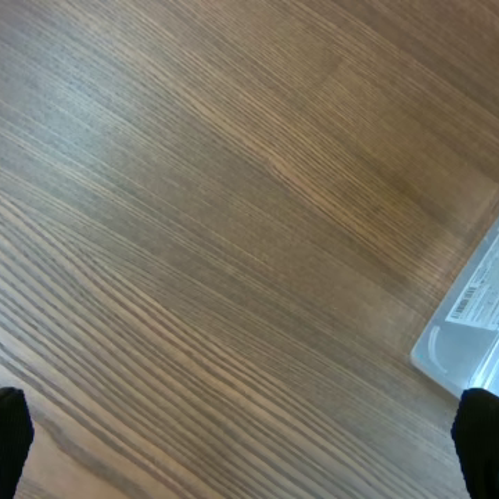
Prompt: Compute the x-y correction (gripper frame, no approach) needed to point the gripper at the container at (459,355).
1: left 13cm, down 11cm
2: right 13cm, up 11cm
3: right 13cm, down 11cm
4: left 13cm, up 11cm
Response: 3

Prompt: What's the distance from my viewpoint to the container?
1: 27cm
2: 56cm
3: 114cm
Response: 1

